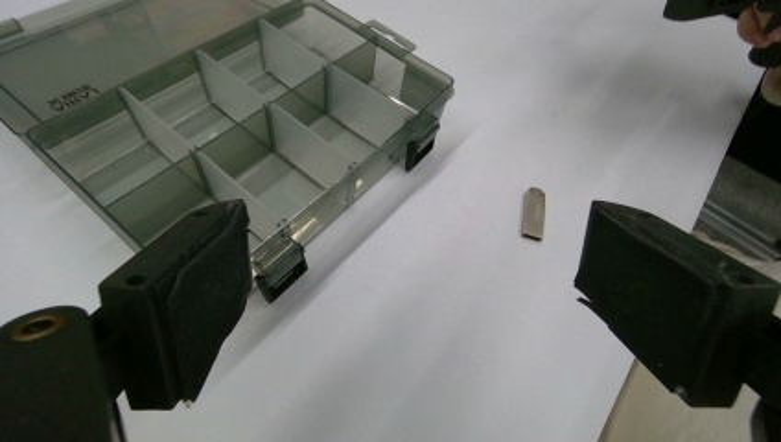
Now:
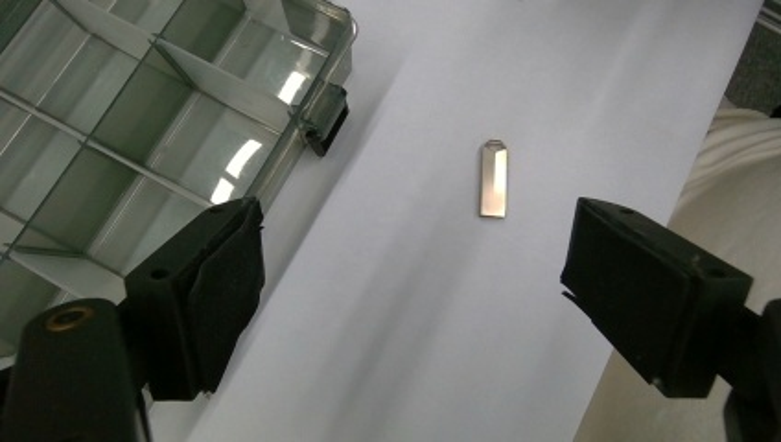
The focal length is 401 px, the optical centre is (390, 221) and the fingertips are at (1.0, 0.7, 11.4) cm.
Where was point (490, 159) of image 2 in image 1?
[532, 199]
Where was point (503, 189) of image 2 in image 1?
[541, 221]
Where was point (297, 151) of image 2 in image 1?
[391, 163]
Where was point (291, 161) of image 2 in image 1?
[387, 168]
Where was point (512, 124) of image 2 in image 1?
[549, 181]
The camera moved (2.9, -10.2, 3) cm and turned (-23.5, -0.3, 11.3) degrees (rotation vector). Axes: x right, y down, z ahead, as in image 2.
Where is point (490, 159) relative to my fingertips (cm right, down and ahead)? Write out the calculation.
Match in image 1: (532, 199)
Lens distortion: small
Corrected for the turn = (532, 199) rotated by (23.5, 0.3, -11.3) degrees = (528, -13)
Shift in y = -13 - 159 = -172 px
Pixels from centre = -13 - 221 = -234 px
Depth = (focal length * move down - pixels from centre * move ahead) / shift = (401 * (-10.2) - (-234) * 3) / (-172) = (-4090.2 - (-702)) / (-172) = -3388.2 / (-172) = 19.7 cm
Right of the camera = (x - centre x) * depth / focal length = (490 - 390) * 19.7 / 401 = 4.9 cm
Down from the camera = (y - centre y) * depth / focal length = (159 - 221) * 19.7 / 401 = -3.0 cm
From the fingertips = (right, down, depth) - fingertips = (4.9, -3.0, 19.7) - (1.0, 0.7, 11.4) = (3.9, -3.7, 8.3) cm
Between the fingers? no
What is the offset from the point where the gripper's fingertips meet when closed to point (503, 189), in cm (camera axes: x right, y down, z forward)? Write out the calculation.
Match in image 1: (541, 221)
Lens distortion: small
Corrected for the turn = (541, 221) rotated by (23.5, 0.3, -11.3) degrees = (539, 13)
Shift in y = 13 - 189 = -176 px
Pixels from centre = 13 - 221 = -208 px
Depth = (focal length * move down - pixels from centre * move ahead) / shift = (401 * (-10.2) - (-208) * 3) / (-176) = (-4090.2 - (-624)) / (-176) = -3466.2 / (-176) = 19.7 cm
Right of the camera = (x - centre x) * depth / focal length = (503 - 390) * 19.7 / 401 = 5.6 cm
Down from the camera = (y - centre y) * depth / focal length = (189 - 221) * 19.7 / 401 = -1.6 cm
From the fingertips = (right, down, depth) - fingertips = (5.6, -1.6, 19.7) - (1.0, 0.7, 11.4) = (4.6, -2.3, 8.3) cm
Between the fingers? no
